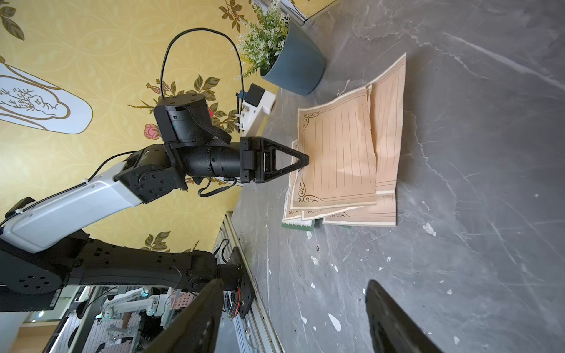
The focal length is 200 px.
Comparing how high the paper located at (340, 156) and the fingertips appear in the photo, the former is higher.
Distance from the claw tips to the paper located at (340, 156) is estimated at 263 mm.
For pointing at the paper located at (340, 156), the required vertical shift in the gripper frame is down.
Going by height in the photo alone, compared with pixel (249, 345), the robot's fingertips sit higher.
